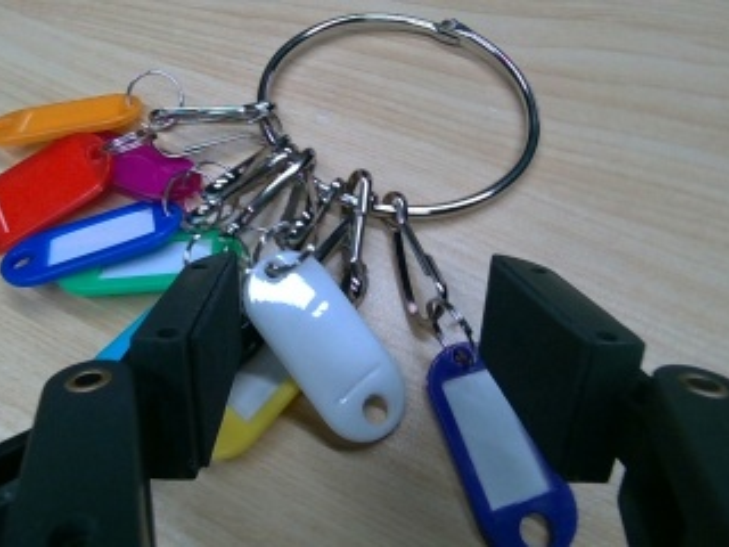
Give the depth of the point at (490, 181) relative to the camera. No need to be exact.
about 6 inches

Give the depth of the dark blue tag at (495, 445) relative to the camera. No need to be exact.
about 4 inches

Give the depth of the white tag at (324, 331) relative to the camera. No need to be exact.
about 4 inches

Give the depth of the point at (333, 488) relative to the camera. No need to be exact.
about 4 inches

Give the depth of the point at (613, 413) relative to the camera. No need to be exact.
about 3 inches

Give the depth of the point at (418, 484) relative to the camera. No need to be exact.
about 4 inches

